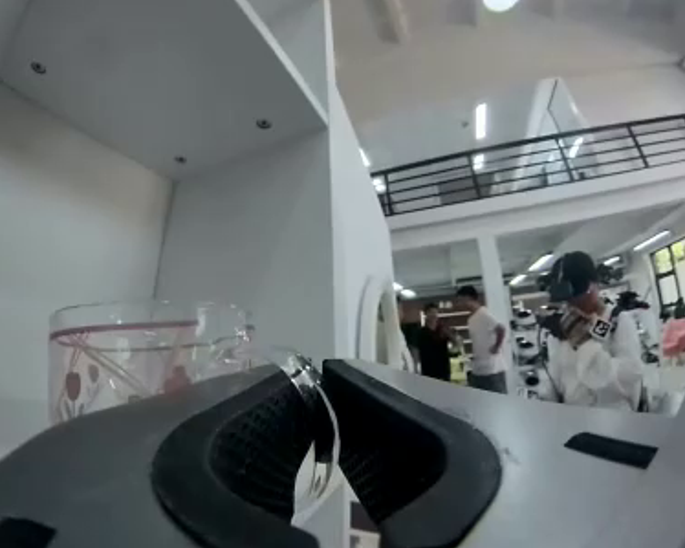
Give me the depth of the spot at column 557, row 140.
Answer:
Roughly 129.8 inches
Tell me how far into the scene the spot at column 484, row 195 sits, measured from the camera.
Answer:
Roughly 140.5 inches
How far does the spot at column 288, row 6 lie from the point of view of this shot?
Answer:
Roughly 12.7 inches
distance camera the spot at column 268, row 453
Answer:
Roughly 3.3 inches
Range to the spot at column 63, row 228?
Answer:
Roughly 7.8 inches
